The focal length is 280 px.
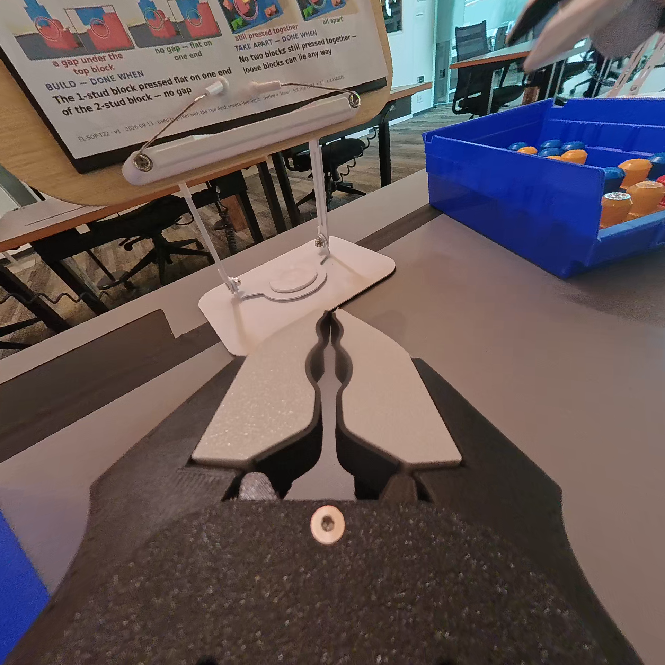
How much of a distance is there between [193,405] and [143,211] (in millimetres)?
1719

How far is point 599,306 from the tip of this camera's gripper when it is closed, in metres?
0.26

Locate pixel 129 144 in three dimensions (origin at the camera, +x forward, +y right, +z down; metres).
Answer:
(0.201, -0.147, -0.135)

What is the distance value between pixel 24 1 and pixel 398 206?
44.5cm

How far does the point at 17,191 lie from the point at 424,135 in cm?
508.6

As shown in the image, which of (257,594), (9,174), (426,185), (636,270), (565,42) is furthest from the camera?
(9,174)

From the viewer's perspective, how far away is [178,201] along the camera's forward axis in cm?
141.4

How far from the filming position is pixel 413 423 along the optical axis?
0.238ft

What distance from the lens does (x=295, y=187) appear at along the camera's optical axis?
333.9 centimetres

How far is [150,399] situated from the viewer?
261 millimetres

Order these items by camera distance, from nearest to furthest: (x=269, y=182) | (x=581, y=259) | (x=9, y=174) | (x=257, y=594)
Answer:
1. (x=257, y=594)
2. (x=581, y=259)
3. (x=269, y=182)
4. (x=9, y=174)

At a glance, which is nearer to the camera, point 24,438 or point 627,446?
point 627,446

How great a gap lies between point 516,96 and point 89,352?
3952 millimetres

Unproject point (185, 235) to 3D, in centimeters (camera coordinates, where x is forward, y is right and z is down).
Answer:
(278.3, -146.7, -97.3)

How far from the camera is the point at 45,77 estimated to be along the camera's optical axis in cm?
17.6

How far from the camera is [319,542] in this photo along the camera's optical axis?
47 millimetres

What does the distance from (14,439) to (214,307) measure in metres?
0.21

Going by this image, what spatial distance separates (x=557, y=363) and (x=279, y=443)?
232 mm

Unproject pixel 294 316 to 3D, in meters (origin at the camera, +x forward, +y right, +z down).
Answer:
(0.306, -0.041, -0.018)

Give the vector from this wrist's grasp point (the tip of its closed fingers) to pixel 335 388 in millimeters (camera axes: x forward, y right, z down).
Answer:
(89, 4, 56)

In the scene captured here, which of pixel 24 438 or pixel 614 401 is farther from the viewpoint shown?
pixel 24 438

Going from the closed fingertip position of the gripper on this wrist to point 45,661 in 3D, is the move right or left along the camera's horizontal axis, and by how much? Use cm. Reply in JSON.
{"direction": "left", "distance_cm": 3.6}

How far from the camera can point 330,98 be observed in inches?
9.72

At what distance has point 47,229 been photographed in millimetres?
1076

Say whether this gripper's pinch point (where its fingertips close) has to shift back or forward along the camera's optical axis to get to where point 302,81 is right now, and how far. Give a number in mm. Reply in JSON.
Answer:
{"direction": "forward", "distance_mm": 102}

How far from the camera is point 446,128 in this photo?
1.344 ft
